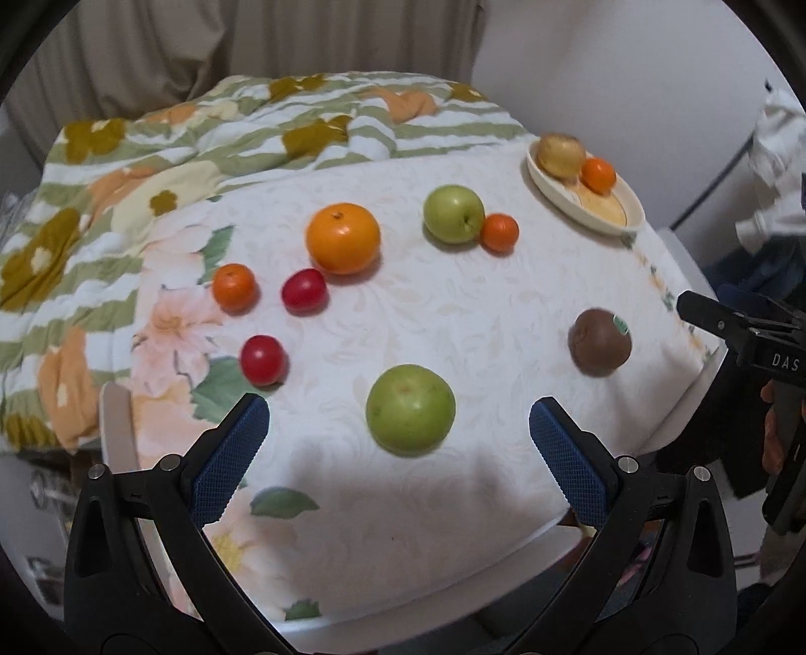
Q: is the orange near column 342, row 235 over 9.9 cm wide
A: No
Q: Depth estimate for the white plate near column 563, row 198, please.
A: 31 cm
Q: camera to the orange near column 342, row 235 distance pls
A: 21 cm
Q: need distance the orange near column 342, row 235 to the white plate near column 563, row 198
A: 26 cm
